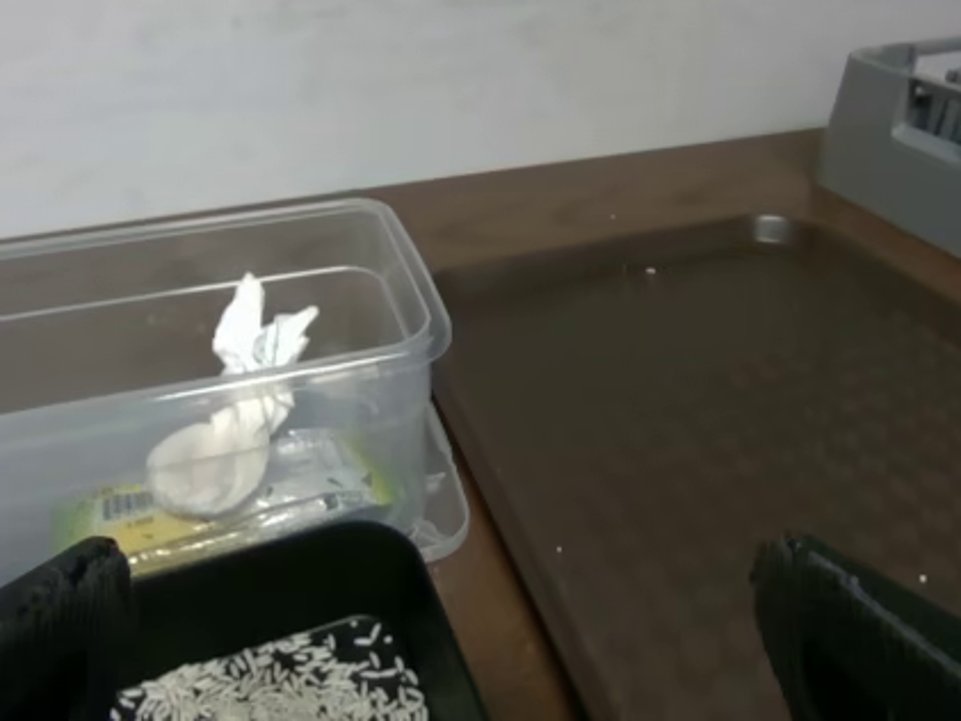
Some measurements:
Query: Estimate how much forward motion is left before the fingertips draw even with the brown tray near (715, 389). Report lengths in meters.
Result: I'd say 0.249 meters.
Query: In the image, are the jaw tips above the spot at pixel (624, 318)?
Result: No.
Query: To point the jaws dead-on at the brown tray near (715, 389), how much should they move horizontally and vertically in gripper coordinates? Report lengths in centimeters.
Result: Move the gripper 13.9 centimeters to the right and 12.8 centimeters down.
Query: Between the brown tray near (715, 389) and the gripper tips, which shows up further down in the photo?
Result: The gripper tips are further down in the photo.
